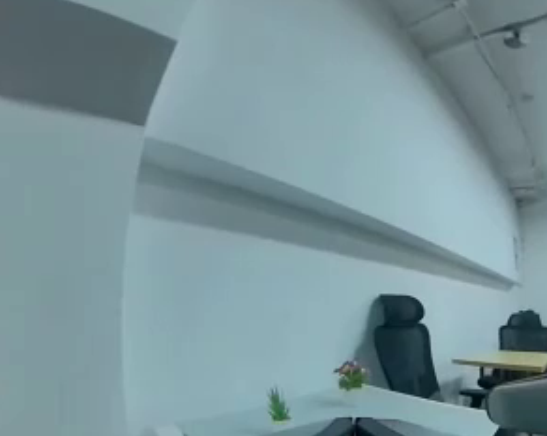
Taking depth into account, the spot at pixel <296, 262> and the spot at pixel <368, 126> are 28.4 in apart.
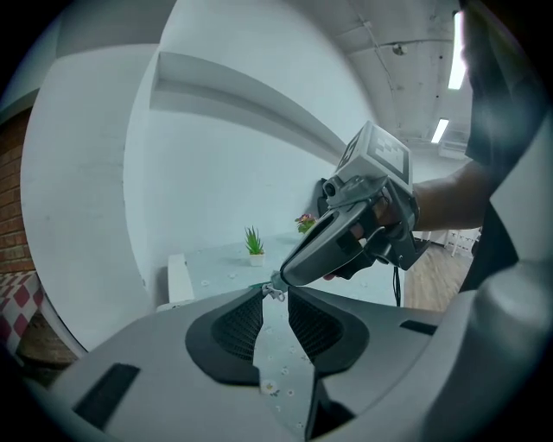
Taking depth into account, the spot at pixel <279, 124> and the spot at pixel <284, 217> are 22.7 in apart.
